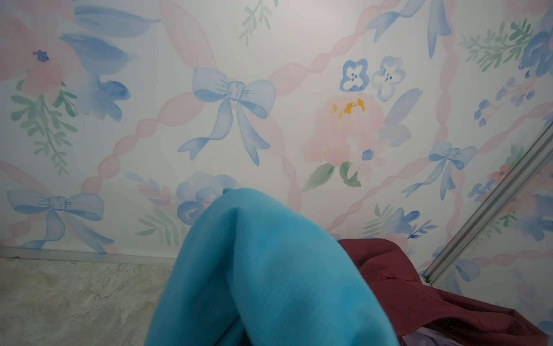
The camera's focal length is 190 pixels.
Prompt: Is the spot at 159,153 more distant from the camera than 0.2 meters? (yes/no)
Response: yes

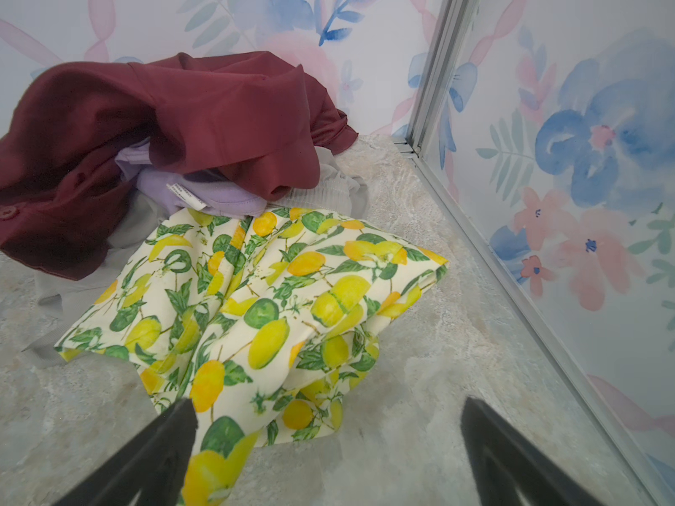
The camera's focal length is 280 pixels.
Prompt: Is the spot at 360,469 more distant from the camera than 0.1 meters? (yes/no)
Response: yes

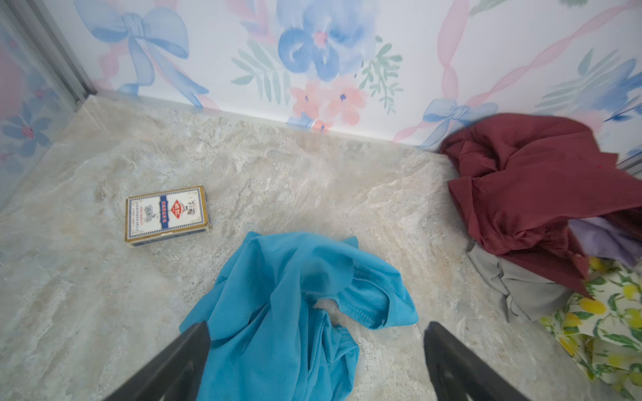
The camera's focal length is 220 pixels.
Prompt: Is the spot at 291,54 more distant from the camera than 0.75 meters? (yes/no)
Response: no

